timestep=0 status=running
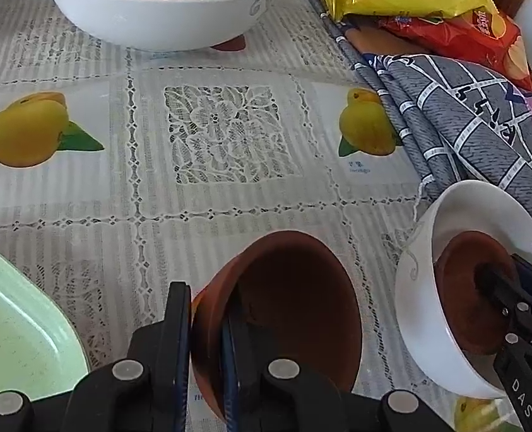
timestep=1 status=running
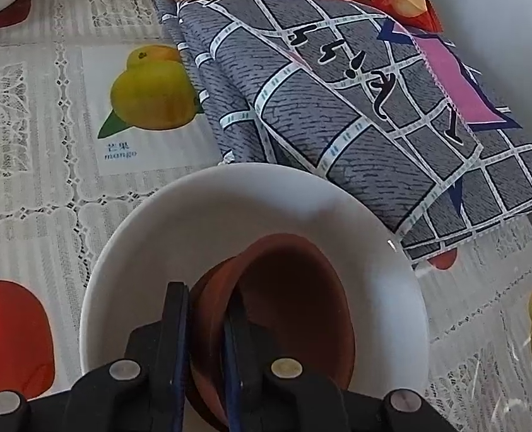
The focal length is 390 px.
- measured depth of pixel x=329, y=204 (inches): 5.9
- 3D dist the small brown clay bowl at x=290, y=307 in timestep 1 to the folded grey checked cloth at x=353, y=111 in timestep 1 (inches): 3.4
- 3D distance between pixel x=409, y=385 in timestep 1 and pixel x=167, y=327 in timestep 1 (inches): 3.7
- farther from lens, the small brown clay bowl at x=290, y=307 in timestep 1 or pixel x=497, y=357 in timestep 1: pixel x=497, y=357 in timestep 1
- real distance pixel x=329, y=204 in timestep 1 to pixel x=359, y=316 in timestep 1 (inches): 1.9
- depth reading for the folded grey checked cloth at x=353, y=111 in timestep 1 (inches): 6.4
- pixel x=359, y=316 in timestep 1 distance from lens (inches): 5.9
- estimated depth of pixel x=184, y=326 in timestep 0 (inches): 3.8
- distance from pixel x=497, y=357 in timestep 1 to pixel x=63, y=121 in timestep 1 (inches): 12.2
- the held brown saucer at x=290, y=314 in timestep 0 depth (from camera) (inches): 5.6
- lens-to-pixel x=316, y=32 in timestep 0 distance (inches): 13.8
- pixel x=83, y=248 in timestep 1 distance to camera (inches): 6.3
